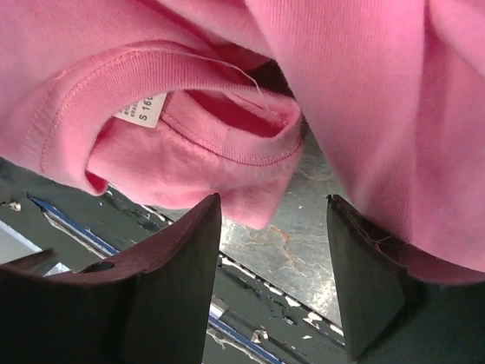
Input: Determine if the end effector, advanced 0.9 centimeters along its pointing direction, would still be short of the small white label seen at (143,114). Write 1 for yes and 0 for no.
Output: 1
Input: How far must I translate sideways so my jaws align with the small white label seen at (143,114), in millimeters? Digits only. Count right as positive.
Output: -51
